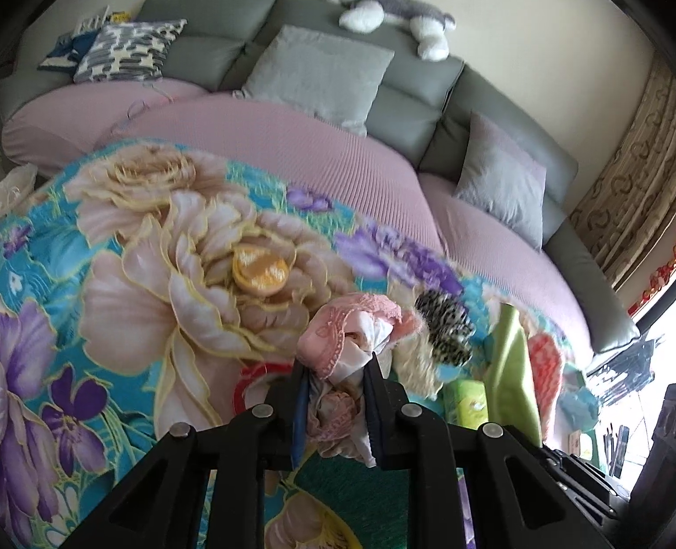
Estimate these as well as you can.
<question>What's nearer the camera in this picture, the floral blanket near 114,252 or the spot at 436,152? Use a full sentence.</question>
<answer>For the floral blanket near 114,252 versus the spot at 436,152, closer to the camera is the floral blanket near 114,252.</answer>
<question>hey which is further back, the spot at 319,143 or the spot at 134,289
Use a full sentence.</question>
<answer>Of the pair the spot at 319,143 and the spot at 134,289, the one farther out is the spot at 319,143.</answer>
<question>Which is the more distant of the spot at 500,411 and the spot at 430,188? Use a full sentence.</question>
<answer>Of the pair the spot at 500,411 and the spot at 430,188, the one farther out is the spot at 430,188.</answer>
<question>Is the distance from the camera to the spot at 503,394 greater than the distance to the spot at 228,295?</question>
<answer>No</answer>
